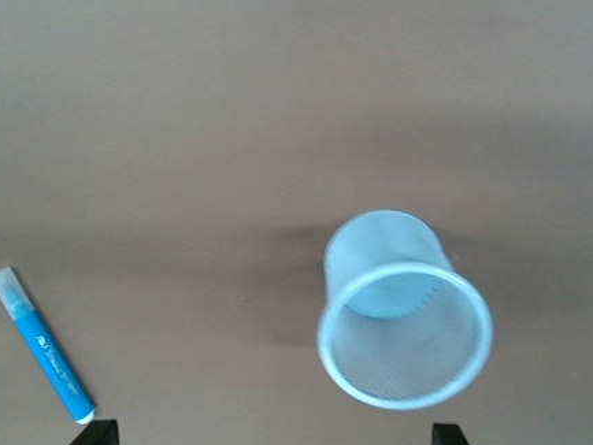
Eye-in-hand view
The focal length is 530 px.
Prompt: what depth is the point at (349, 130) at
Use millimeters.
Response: 336 millimeters

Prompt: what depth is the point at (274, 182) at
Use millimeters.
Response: 349 millimeters

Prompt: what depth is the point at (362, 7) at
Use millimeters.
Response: 313 millimeters

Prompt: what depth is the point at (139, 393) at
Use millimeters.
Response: 407 millimeters

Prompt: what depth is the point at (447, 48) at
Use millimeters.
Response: 319 millimeters

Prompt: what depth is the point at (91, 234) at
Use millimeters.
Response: 365 millimeters

